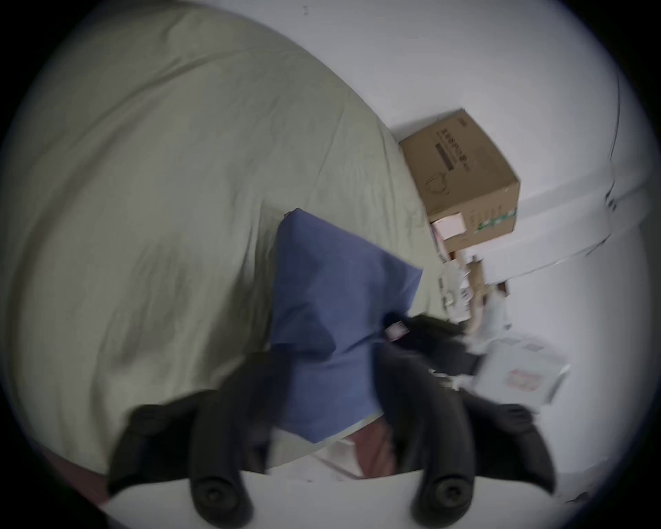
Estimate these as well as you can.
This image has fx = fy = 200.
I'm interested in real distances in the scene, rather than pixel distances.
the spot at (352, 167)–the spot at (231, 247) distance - 10.9 inches
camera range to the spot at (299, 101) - 10.6 inches
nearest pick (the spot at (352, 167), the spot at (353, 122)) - The spot at (352, 167)
